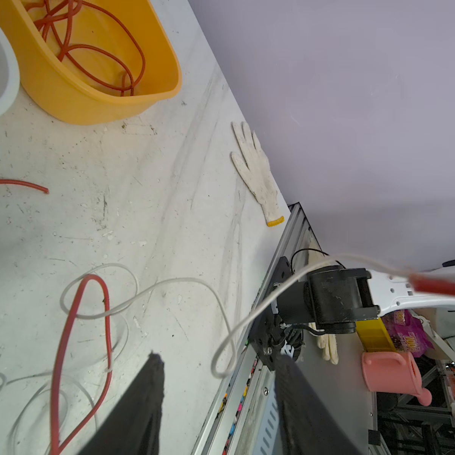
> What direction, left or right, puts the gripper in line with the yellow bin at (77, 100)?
Confirmed: left.
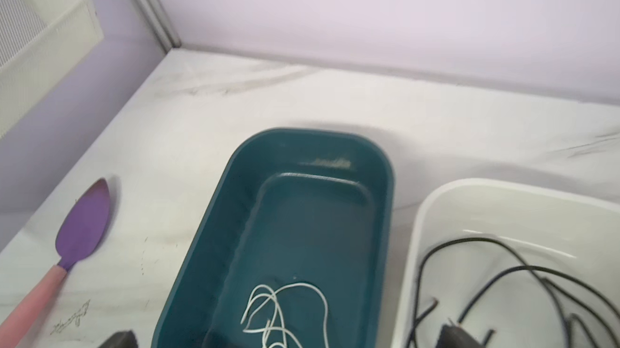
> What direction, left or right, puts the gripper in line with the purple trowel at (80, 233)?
Confirmed: left.
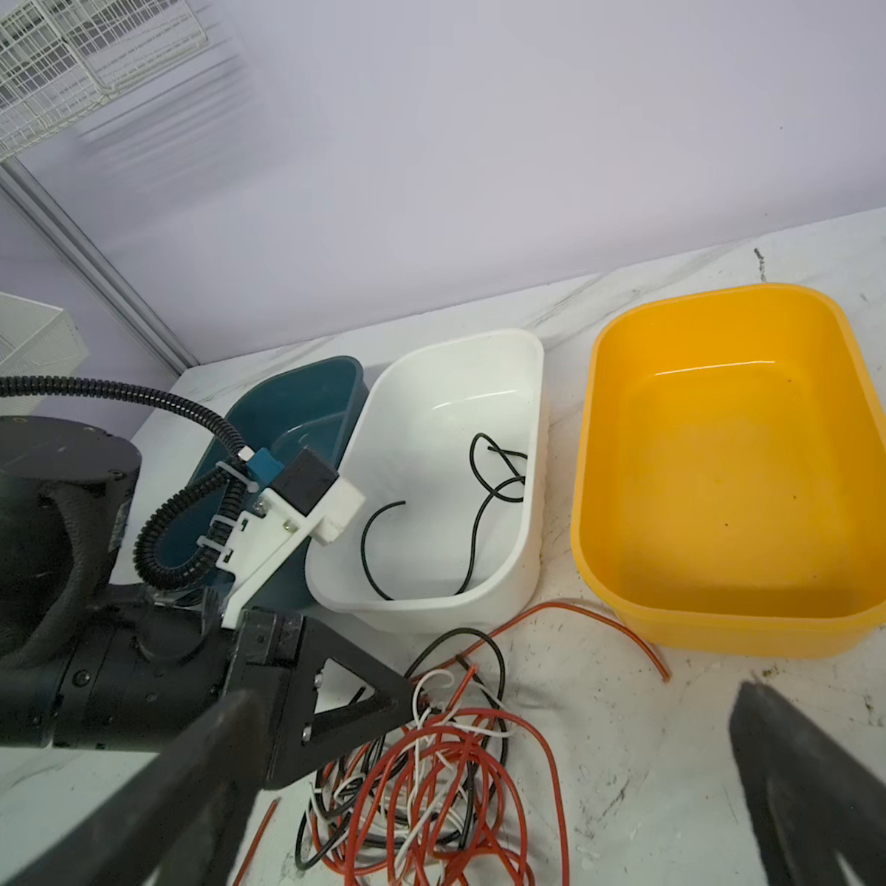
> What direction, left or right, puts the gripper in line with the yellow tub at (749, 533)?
Confirmed: right.
